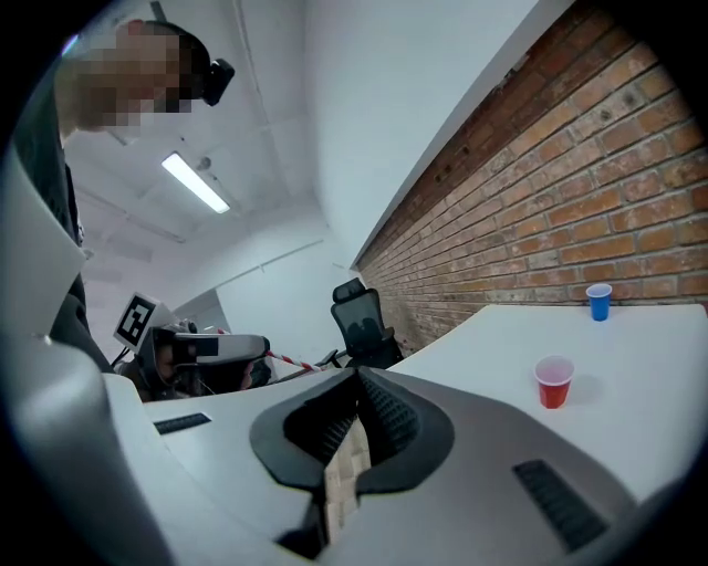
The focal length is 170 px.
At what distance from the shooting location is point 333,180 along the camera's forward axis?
169.1cm

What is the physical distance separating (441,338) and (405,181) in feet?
2.452

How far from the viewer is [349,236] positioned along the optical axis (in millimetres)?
2114

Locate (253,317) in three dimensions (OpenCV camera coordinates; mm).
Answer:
(-1983, 661, 2854)

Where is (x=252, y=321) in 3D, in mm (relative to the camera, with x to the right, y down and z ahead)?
(-2007, 726, 2846)

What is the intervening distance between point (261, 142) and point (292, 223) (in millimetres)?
1626

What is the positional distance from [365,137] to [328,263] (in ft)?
8.174

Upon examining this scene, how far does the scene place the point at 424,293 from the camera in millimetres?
1285

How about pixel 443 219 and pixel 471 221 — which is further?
pixel 443 219

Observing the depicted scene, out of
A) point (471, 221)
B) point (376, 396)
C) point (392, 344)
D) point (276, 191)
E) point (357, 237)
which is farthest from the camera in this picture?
point (276, 191)

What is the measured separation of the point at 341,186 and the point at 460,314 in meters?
1.570

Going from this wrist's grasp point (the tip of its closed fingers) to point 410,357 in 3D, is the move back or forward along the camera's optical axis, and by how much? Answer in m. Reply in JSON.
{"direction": "forward", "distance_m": 0.509}

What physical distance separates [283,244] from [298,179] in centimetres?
125.6

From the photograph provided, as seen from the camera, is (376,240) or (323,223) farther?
(323,223)

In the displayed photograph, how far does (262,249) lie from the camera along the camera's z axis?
297.0 centimetres

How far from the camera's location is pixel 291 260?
3.056 metres

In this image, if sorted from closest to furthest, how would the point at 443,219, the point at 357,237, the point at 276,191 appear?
1. the point at 443,219
2. the point at 357,237
3. the point at 276,191

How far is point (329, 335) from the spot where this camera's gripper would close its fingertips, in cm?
315.3

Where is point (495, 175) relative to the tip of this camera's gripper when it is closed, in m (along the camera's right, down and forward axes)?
(0.497, -0.439, 0.324)

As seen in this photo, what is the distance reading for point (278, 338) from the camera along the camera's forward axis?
2905 millimetres

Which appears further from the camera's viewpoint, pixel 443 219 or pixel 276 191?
pixel 276 191

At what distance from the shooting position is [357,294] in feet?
5.500

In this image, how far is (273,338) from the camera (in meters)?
2.890

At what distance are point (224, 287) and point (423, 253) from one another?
3.533 meters

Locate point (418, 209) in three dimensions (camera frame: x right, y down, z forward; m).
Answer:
(0.367, -0.445, 0.922)

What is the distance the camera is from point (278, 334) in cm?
291.1

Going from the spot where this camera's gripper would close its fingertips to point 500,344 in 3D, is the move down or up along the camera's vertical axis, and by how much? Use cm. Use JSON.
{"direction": "down", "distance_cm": 13.9}
